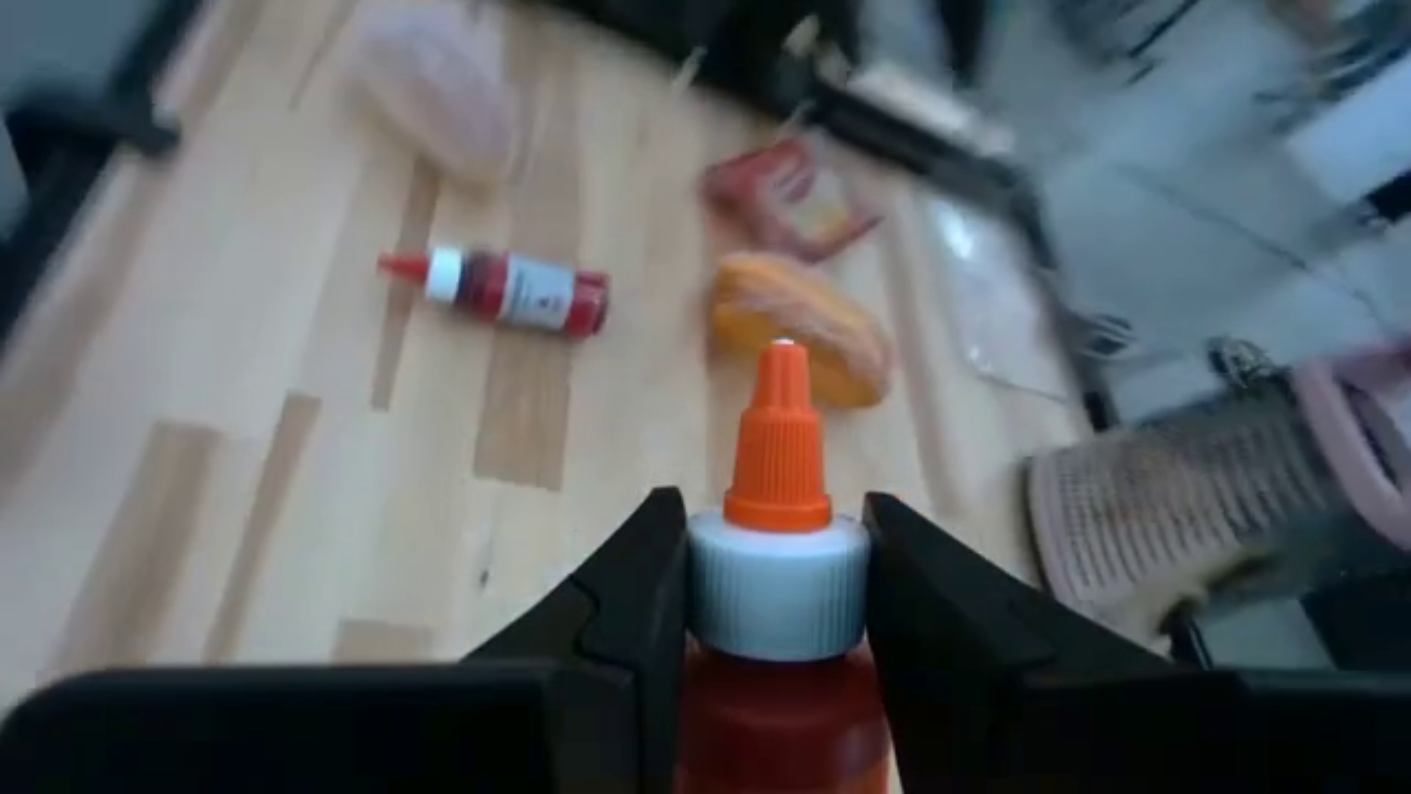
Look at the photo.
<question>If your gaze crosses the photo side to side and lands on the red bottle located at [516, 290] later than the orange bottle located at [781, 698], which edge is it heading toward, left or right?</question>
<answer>Left.</answer>
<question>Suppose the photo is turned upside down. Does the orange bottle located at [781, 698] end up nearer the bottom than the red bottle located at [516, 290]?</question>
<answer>No.</answer>
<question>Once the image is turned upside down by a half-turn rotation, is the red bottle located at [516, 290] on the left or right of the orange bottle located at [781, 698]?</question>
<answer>Right.</answer>
